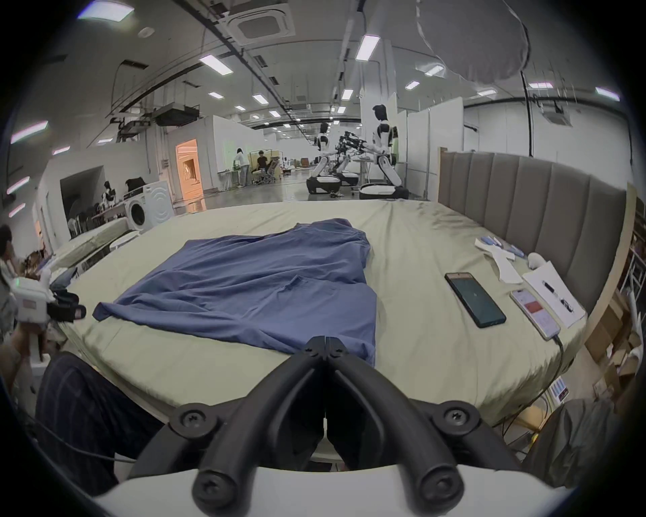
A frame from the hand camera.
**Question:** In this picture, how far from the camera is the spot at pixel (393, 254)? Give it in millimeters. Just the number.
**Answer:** 487

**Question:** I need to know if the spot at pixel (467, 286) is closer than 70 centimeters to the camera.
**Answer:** Yes.

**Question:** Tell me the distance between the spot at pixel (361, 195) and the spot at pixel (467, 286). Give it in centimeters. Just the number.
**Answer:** 254.0

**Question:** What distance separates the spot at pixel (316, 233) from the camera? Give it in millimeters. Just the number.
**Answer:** 554

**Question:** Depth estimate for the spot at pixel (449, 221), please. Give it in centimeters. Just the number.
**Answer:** 73.9

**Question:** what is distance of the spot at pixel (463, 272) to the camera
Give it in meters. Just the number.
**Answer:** 0.383

